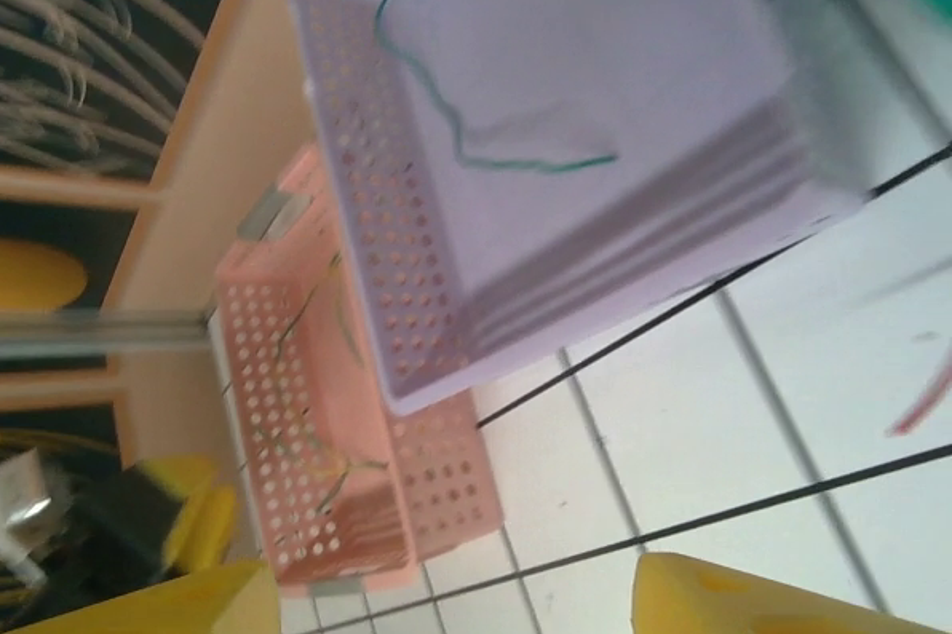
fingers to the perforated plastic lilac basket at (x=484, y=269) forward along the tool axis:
33 cm
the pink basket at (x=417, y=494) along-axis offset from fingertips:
23 cm
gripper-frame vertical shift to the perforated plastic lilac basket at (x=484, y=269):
6 cm down
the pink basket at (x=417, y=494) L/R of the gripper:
left
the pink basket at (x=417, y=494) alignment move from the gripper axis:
2 cm left, 17 cm down
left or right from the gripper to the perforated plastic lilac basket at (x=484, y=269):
right
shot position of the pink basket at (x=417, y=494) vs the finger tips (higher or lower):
higher
